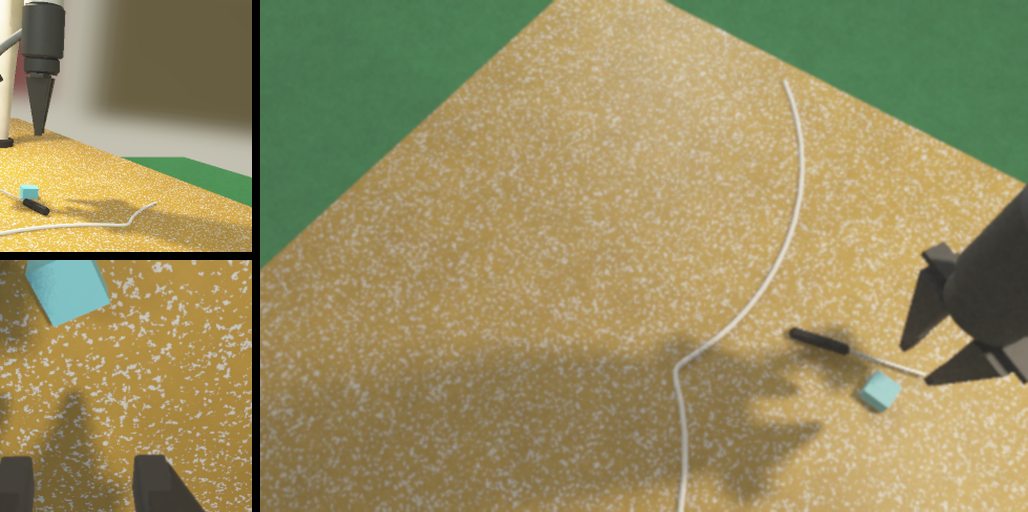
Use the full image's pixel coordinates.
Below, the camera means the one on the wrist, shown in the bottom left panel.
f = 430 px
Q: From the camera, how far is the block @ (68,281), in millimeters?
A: 163 mm
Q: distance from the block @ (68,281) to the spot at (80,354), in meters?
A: 0.046 m
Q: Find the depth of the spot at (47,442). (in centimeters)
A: 23.2 cm
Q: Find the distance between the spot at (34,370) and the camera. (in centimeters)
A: 20.4 cm
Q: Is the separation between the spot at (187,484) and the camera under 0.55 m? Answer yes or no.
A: yes
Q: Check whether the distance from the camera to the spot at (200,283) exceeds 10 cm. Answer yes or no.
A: yes
